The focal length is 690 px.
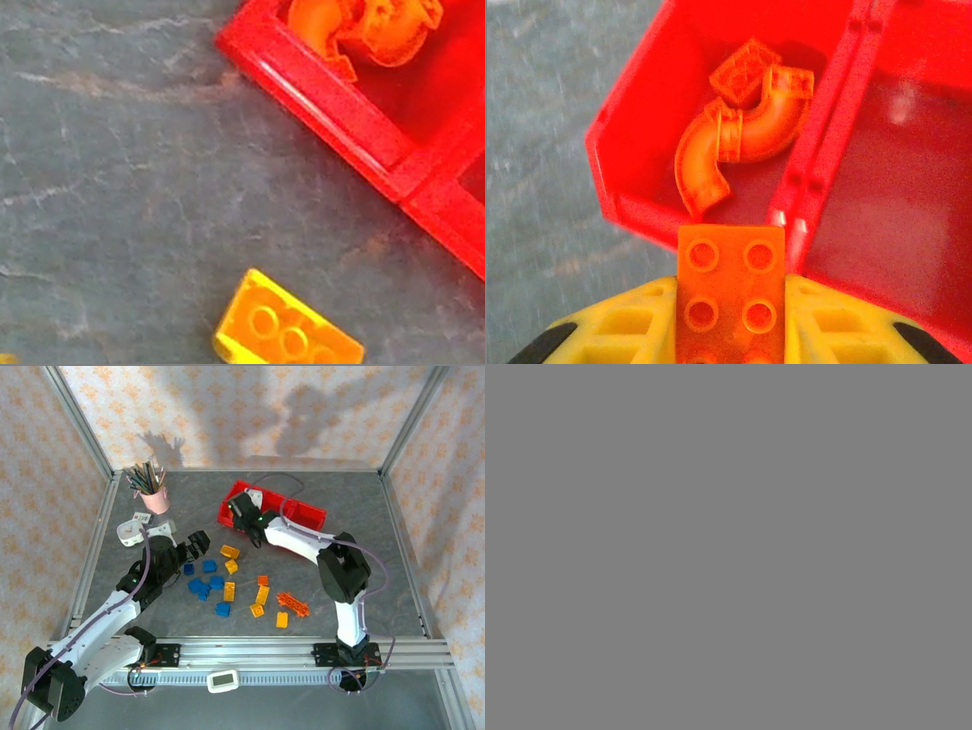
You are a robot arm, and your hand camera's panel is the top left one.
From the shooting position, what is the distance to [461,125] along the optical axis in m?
0.322

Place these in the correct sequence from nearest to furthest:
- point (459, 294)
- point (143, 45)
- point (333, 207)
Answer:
point (143, 45) → point (333, 207) → point (459, 294)

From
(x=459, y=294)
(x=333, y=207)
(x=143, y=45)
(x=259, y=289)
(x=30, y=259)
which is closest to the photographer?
(x=30, y=259)

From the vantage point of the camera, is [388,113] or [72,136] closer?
[72,136]

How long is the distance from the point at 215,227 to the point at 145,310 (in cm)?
4.9

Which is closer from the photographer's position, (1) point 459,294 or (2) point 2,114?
(2) point 2,114

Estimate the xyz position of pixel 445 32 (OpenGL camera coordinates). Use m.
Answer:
(0.128, 0.095, -0.420)

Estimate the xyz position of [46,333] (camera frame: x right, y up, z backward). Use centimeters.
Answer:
(-6.8, -5.3, -26.3)

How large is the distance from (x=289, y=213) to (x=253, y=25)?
0.091m

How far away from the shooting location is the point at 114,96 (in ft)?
1.016

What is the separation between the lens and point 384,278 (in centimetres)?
35.2

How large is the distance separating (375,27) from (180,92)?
0.390ft

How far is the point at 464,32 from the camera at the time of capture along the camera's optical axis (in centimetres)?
39.2

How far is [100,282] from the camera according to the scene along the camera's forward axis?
27.9 cm

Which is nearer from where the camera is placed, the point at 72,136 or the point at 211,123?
the point at 72,136

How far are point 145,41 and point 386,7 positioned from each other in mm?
136

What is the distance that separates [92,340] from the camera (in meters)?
0.270

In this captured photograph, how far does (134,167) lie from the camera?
303mm

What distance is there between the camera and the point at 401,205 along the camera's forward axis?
0.338m

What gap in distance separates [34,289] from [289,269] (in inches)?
4.42

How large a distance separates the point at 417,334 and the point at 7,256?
19.9cm

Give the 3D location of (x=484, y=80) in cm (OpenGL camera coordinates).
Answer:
(12.0, 5.0, -32.8)

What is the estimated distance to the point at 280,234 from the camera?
0.329 meters
